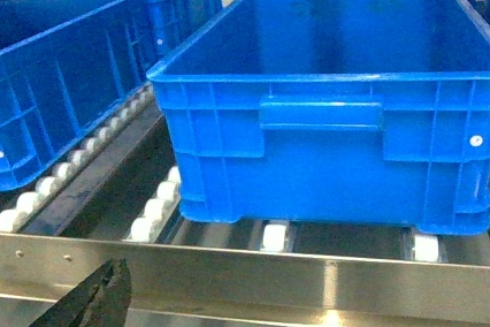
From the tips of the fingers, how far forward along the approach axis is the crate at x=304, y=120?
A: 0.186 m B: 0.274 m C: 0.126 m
B
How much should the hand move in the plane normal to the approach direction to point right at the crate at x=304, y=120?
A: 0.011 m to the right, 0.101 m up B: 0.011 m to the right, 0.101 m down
B
